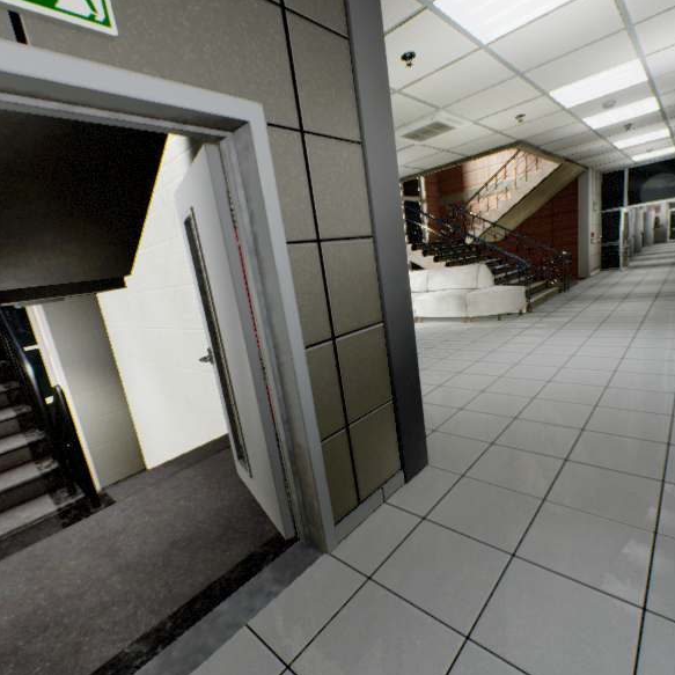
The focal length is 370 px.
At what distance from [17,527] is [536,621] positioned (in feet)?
9.72

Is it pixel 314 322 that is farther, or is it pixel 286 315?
pixel 314 322

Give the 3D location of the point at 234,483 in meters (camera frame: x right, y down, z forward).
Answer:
(-0.77, 1.11, 2.79)

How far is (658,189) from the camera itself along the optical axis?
11546 mm

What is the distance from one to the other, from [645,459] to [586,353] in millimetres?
2514

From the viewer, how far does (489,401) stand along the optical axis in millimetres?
3543

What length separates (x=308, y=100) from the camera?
1.80 meters

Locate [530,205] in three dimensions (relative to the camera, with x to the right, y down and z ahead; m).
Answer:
(5.94, -4.02, 11.29)

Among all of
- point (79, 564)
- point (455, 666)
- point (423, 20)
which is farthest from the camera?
point (423, 20)

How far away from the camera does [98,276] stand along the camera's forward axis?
4.90 m

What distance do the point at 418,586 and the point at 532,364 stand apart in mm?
3493

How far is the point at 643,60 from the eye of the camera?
171 inches

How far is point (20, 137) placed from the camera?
9.89 feet

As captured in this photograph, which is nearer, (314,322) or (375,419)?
(314,322)

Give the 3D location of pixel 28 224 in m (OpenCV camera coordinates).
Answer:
(-2.98, -1.09, 3.73)

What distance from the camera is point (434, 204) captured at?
1440cm

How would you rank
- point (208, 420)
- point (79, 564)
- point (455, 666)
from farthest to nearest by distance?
point (208, 420)
point (79, 564)
point (455, 666)

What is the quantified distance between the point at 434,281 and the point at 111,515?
7323 mm

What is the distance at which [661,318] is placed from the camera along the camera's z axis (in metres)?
5.53

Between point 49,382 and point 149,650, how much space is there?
20.3ft

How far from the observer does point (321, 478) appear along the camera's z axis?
1.89 m

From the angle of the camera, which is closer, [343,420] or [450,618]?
[450,618]

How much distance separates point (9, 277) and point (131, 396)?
3.05 m
